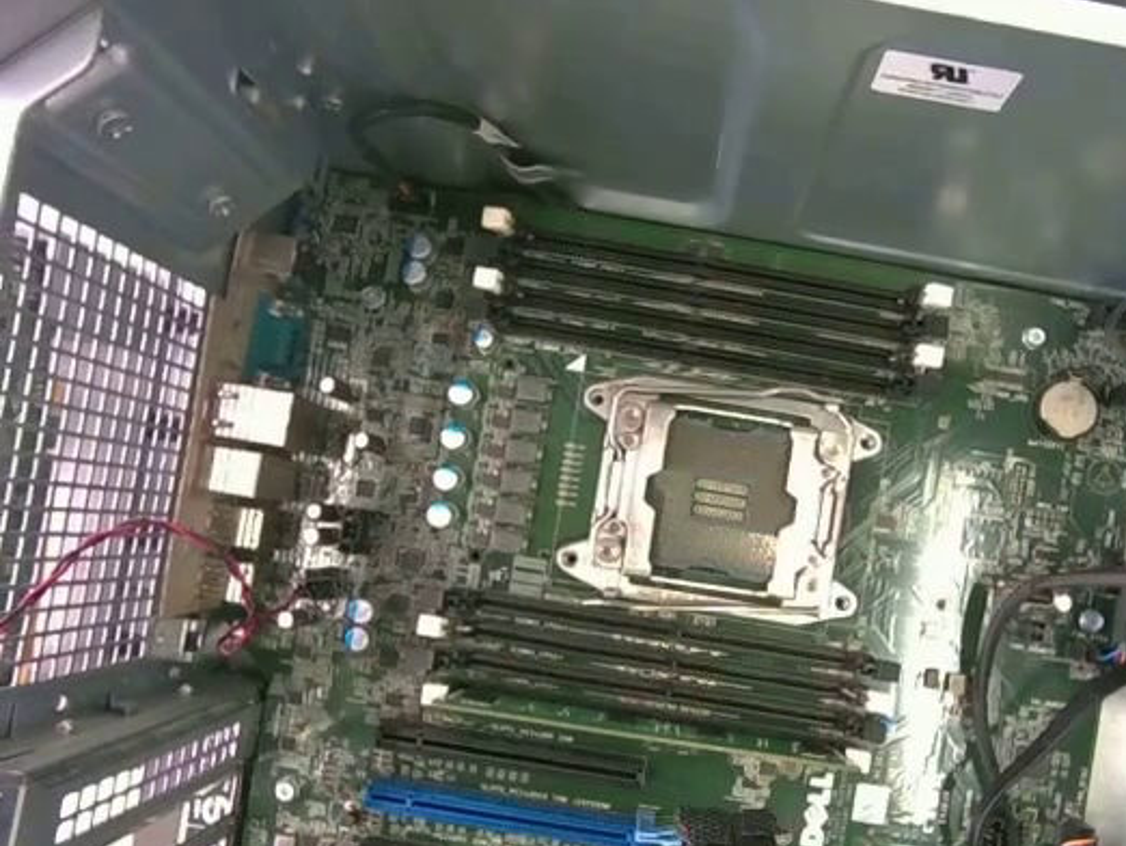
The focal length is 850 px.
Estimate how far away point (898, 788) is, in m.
0.294
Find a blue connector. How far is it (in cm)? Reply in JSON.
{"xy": [410, 799], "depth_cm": 28.1}
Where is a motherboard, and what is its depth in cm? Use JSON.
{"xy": [663, 508], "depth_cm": 29.2}
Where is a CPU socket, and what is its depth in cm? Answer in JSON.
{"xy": [717, 514], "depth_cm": 29.2}
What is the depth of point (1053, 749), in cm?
29.4
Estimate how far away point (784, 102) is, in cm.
21.1
